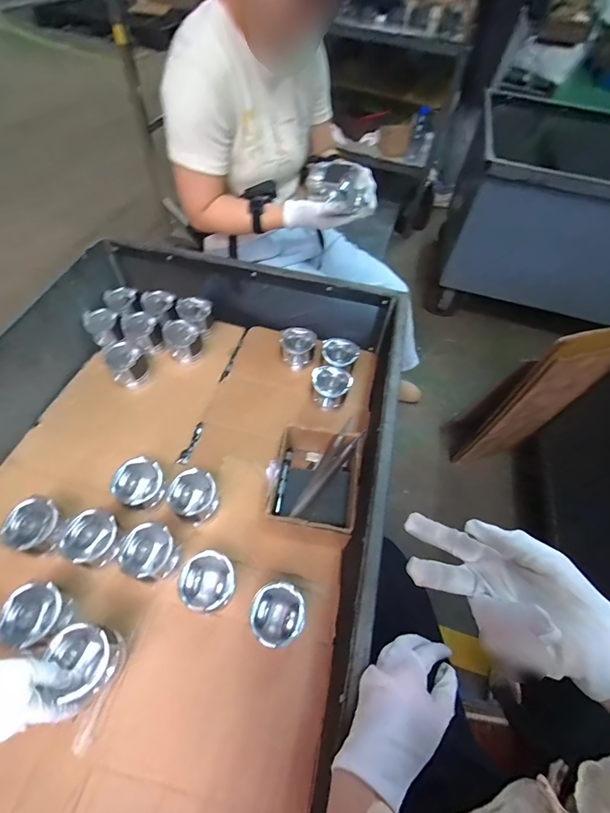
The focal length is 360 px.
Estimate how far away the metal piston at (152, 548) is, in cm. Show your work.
Edges: (117, 555), (180, 554)
True span ≈ 10.5 cm
Span in pixels = √((180 − 117)² + (555 − 554)²) = 63 px
Depth = focal length × true span / span in pixels = 360 × 10.5 / 63 = 60.0 cm
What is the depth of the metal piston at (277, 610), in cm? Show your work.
Edges: (277, 581), (277, 649)
True span ≈ 10.5 cm
Span in pixels = 649 − 581 = 68 px
Depth = focal length × true span / span in pixels = 360 × 10.5 / 68 = 55.6 cm
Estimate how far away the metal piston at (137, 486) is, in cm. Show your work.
Edges: (110, 484), (165, 483)
True span ≈ 10.1 cm
Span in pixels = √((165 − 110)² + (484 − 483)²) = 55 px
Depth = focal length × true span / span in pixels = 360 × 10.1 / 55 = 66.1 cm
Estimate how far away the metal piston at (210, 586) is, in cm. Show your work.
Edges: (206, 550), (206, 614)
True span ≈ 10.2 cm
Span in pixels = 614 − 550 = 64 px
Depth = focal length × true span / span in pixels = 360 × 10.2 / 64 = 57.4 cm
